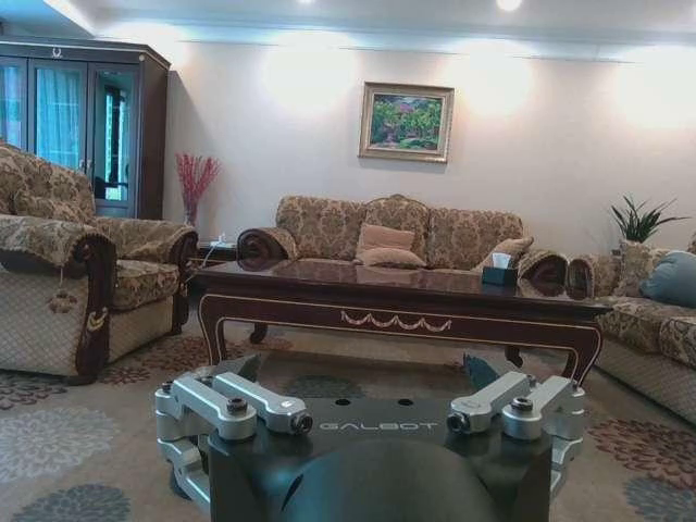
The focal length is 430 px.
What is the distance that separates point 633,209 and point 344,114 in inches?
101.51

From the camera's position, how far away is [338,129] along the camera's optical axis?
384.0 cm

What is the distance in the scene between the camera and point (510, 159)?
3750mm

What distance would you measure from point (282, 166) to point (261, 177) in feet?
0.709

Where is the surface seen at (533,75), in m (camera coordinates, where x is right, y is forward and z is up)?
(1.665, 3.682, 1.642)

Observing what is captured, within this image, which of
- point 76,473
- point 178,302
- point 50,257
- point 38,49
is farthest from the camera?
point 38,49

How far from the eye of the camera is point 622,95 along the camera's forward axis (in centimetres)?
364.1

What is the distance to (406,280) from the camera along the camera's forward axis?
6.567 feet

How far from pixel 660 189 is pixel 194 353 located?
13.097ft

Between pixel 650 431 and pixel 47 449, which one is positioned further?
pixel 650 431

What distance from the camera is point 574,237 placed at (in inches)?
148.08

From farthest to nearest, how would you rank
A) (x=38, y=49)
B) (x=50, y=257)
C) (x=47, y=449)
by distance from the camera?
1. (x=38, y=49)
2. (x=50, y=257)
3. (x=47, y=449)

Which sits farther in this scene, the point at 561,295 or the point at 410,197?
the point at 410,197

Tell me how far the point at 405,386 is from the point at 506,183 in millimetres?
2453

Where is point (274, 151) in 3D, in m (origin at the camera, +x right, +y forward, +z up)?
(-0.619, 3.896, 1.026)

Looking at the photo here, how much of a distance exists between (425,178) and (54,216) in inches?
111.14

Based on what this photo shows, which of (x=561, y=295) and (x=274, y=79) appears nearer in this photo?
(x=561, y=295)

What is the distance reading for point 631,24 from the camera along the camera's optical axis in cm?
345.9

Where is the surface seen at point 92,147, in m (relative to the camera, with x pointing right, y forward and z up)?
(-2.134, 3.622, 0.998)

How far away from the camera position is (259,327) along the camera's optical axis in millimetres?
2506

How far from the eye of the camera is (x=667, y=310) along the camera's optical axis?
78.44 inches

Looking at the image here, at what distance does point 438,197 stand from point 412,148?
1.625 feet

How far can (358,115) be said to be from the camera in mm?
3818
